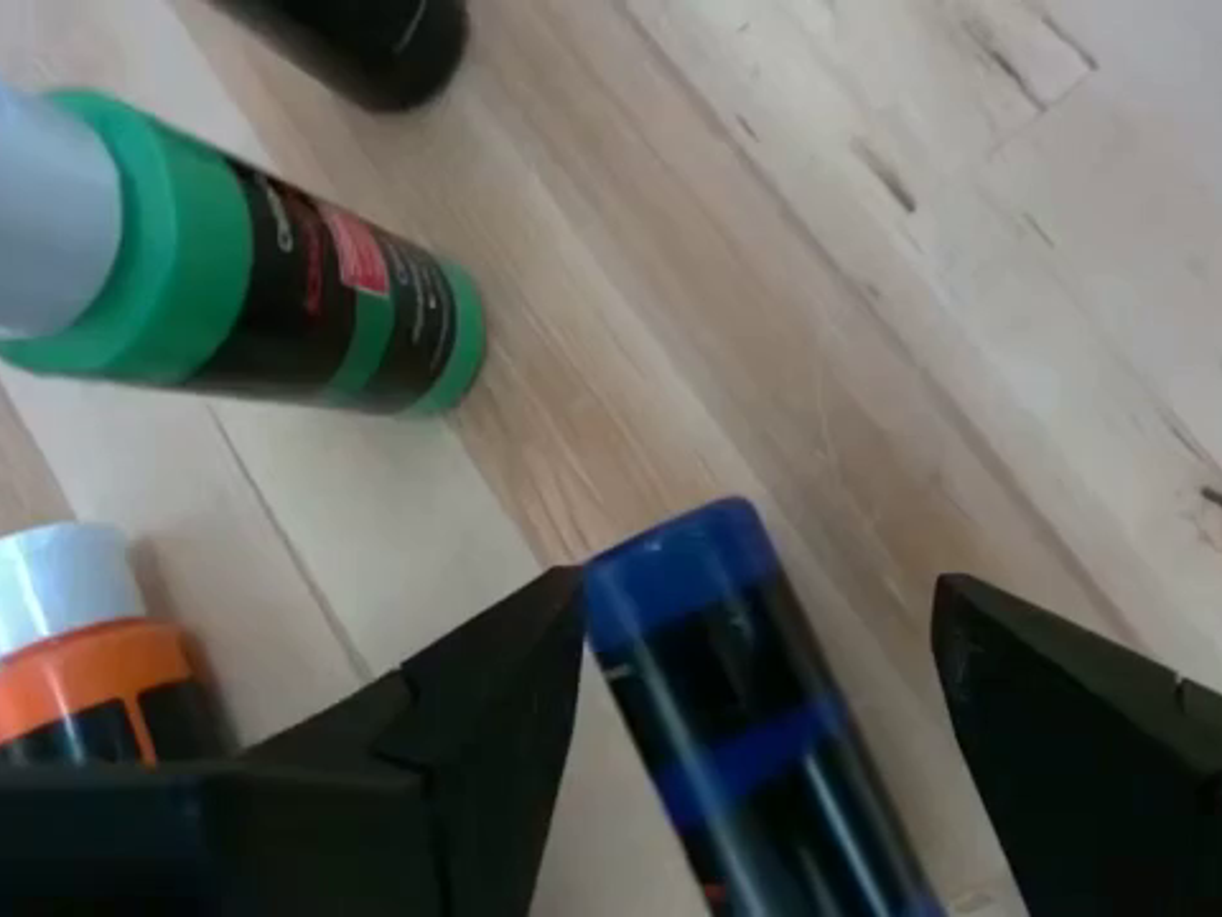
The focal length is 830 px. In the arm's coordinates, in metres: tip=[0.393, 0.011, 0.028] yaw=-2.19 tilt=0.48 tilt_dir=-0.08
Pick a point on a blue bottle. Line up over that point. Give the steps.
Blue bottle: pixel (724, 701)
Spot straight below the gripper: (789, 591)
Gap right in the image: about -0.008 m
Gap up in the image: about -0.016 m
Image right, in the arm's axes = (cos(yaw), sin(yaw)) = (cos(-2.19), sin(-2.19)) = (-0.580, -0.814)
Image up, in the arm's axes = (-sin(yaw), cos(yaw)) = (0.814, -0.580)
Move = gap right * image right + gap up * image up = -0.008 * (-0.580, -0.814) + (-0.016) * (0.814, -0.580) = (-0.008, 0.016) m
Target = tip + move = (0.393, 0.011) + (-0.008, 0.016) = (0.385, 0.027) m
Distance to move = sqrt((-0.008)^2 + 0.016^2) = 0.018 m
Lined up already (within 0.02 m)? 0.018 < 0.02, so yes
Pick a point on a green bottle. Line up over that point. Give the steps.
Green bottle: pixel (255, 245)
Spot straight below the gripper: (789, 591)
Gap right in the image: about -0.061 m
Gap up in the image: about 0.045 m
Image right, in the arm's axes = (cos(yaw), sin(yaw)) = (cos(-2.19), sin(-2.19)) = (-0.580, -0.814)
Image up, in the arm's axes = (-sin(yaw), cos(yaw)) = (0.814, -0.580)
Move = gap right * image right + gap up * image up = -0.061 * (-0.580, -0.814) + 0.045 * (0.814, -0.580) = (0.072, 0.024) m
Target = tip + move = (0.393, 0.011) + (0.072, 0.024) = (0.465, 0.035) m
Distance to move = sqrt(0.072^2 + 0.024^2) = 0.076 m
Lined up already (within 0.02 m)? 0.076 >= 0.02, so no
